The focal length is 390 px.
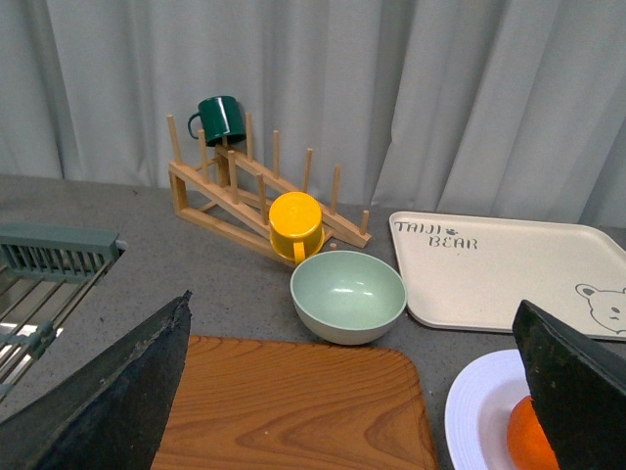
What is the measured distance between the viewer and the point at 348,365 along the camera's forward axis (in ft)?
1.386

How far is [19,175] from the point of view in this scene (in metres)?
0.790

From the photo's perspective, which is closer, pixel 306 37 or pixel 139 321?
pixel 139 321

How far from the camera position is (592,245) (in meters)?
0.689

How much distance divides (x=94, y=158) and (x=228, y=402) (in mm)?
592

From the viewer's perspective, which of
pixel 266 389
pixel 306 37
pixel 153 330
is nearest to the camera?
pixel 153 330

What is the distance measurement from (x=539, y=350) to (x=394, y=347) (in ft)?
1.287

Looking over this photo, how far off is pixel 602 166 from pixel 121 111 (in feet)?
2.835

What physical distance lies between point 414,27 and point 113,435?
0.632 m

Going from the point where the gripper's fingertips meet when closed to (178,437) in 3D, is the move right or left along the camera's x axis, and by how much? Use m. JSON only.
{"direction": "left", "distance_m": 0.131}

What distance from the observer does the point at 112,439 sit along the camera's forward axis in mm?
68

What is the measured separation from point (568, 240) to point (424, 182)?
277 mm

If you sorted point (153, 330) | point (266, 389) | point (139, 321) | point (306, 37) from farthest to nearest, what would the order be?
1. point (306, 37)
2. point (139, 321)
3. point (266, 389)
4. point (153, 330)

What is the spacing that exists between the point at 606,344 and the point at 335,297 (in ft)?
1.143

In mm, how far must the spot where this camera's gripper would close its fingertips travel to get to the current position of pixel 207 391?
334

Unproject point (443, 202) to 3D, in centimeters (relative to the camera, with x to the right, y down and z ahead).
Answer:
(24.3, -7.2, 72.3)

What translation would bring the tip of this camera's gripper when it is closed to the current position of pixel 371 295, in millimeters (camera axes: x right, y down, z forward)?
(65, 51, 402)

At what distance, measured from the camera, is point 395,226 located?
690 mm

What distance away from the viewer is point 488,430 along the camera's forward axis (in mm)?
361

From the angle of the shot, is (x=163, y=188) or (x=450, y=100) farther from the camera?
(x=163, y=188)

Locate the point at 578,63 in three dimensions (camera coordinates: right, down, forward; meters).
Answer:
(0.404, -0.270, 0.588)

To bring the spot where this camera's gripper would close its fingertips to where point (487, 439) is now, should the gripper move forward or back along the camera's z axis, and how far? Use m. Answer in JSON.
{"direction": "forward", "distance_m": 0.251}

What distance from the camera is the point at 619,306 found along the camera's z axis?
1.791ft

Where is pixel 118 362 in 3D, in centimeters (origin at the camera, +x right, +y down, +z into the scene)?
(-3.7, 2.3, 7.3)

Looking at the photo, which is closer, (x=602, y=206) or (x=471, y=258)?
(x=471, y=258)

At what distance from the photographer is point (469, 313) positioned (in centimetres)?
51.7

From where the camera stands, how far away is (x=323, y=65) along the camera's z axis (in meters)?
0.622
